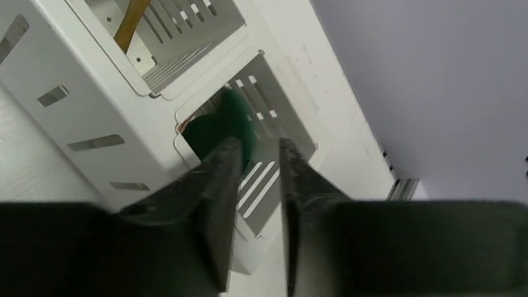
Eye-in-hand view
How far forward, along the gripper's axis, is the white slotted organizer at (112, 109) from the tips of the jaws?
0.4 inches
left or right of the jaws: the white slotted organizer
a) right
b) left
b)
